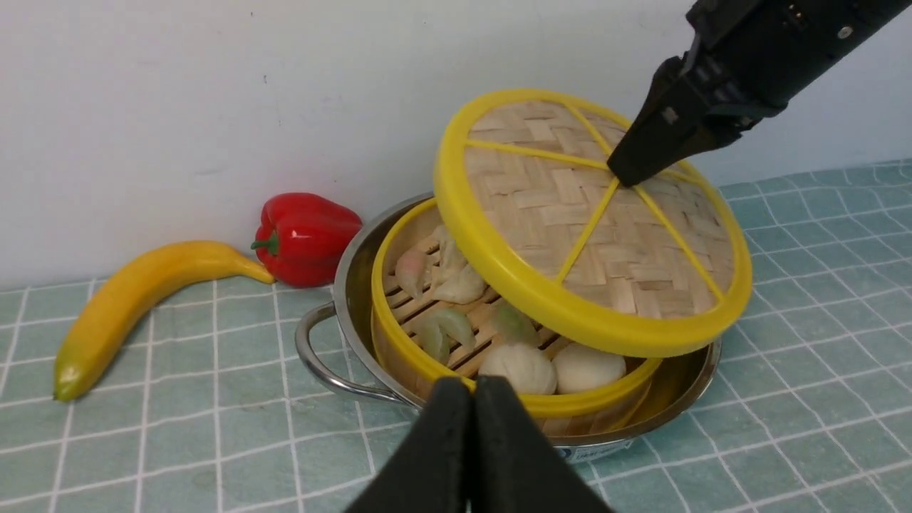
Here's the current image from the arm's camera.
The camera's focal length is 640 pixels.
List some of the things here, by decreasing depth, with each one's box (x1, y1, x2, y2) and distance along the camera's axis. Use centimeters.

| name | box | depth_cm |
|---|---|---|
| red bell pepper | [251, 192, 363, 288] | 51.3 |
| yellow banana | [54, 240, 275, 402] | 45.5 |
| white dumpling | [432, 224, 467, 285] | 44.1 |
| white dumpling | [431, 264, 487, 304] | 43.3 |
| yellow bamboo steamer basket | [372, 200, 660, 436] | 43.2 |
| metal pot | [295, 193, 721, 463] | 43.1 |
| white dumpling | [552, 343, 626, 394] | 41.7 |
| white dumpling | [478, 343, 557, 395] | 40.0 |

